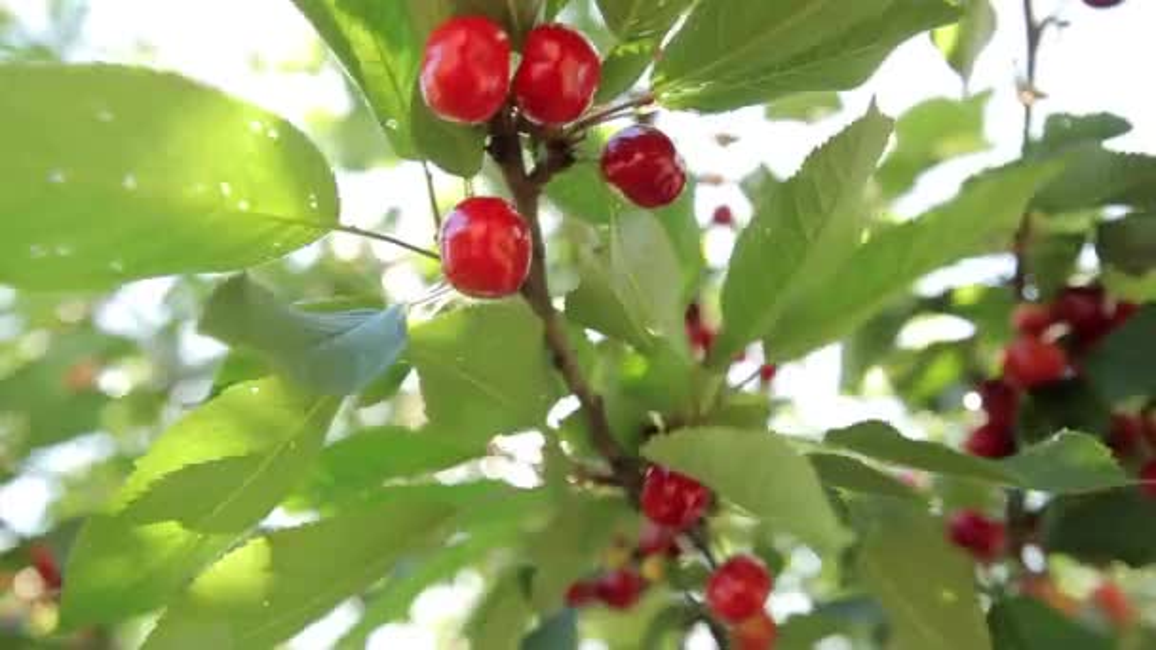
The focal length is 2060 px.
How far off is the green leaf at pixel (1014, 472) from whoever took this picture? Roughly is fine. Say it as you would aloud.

Twelve inches

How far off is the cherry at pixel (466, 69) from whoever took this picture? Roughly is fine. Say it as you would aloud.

Eleven inches

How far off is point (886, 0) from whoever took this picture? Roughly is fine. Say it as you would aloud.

Twelve inches

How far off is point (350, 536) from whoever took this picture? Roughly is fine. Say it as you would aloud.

Thirteen inches

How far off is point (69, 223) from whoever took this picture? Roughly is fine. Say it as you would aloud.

Eleven inches

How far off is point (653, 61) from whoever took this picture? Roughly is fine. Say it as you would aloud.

Thirteen inches

